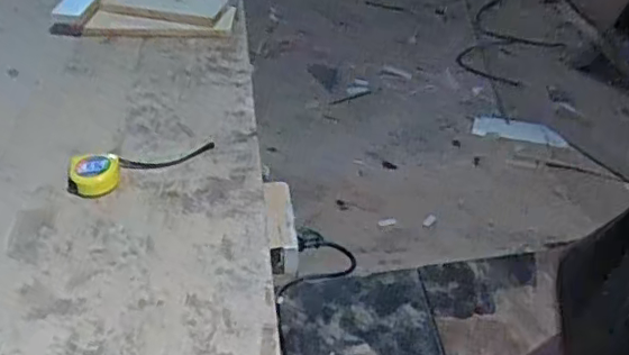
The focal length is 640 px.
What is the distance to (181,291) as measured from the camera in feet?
2.597

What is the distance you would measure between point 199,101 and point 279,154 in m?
1.267

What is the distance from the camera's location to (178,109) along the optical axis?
106.5 centimetres

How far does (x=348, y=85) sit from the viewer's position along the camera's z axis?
2.499 m

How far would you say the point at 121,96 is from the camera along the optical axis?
1.093 m

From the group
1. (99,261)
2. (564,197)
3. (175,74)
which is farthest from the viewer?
(564,197)

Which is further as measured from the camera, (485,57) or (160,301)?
(485,57)

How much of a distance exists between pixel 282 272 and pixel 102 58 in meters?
0.547

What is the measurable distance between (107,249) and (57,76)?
0.446 m

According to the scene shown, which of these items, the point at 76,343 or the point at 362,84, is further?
the point at 362,84

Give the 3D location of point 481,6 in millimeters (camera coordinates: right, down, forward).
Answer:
(718, -738, 2772)

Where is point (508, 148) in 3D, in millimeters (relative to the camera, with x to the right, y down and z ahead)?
(674, -100, 2241)

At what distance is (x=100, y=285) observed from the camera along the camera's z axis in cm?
79.8

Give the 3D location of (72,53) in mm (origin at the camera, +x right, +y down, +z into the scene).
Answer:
(-446, -229, 1187)

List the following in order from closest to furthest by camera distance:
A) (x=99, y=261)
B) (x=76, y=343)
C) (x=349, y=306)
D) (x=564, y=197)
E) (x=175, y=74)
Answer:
(x=76, y=343), (x=99, y=261), (x=175, y=74), (x=349, y=306), (x=564, y=197)

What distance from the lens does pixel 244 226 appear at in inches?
34.55

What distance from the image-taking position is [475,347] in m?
1.656

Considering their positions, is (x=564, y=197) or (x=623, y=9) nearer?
(x=564, y=197)

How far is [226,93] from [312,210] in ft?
3.621

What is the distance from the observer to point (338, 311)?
68.73 inches

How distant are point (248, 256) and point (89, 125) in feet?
1.237

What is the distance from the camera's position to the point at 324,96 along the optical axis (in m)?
2.519

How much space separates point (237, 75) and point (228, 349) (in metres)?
0.545
